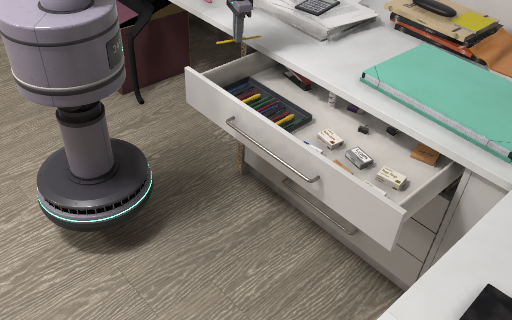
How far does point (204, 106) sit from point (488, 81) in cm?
94.1

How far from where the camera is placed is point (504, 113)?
1443mm

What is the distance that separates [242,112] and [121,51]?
0.432 metres

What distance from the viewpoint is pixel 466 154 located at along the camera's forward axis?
133.9 centimetres

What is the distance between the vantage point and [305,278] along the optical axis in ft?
6.063

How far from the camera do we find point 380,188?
4.688 ft

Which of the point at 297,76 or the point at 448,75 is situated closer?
the point at 448,75

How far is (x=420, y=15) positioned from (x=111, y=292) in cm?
154.6

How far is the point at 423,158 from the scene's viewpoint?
152.9cm

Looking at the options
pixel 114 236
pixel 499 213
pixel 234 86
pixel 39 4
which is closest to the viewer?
pixel 499 213

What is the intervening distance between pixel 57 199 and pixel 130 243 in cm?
34.6

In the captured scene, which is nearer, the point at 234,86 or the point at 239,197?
the point at 234,86

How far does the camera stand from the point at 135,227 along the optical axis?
200.1 cm

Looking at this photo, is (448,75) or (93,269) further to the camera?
(93,269)

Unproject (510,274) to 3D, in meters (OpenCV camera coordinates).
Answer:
(0.537, 0.242, 1.032)

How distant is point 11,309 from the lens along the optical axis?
5.544 ft

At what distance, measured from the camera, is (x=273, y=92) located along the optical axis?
69.39 inches

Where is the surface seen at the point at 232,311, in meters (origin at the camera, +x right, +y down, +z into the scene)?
(-0.083, 0.535, 1.725)

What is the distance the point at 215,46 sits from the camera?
323.8 centimetres

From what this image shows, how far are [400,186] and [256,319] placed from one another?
69.7 centimetres

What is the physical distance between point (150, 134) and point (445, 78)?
1.464 m

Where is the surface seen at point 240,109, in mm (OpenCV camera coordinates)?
(-49, -159, 1534)

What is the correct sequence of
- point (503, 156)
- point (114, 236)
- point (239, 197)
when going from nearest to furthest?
point (503, 156) < point (114, 236) < point (239, 197)
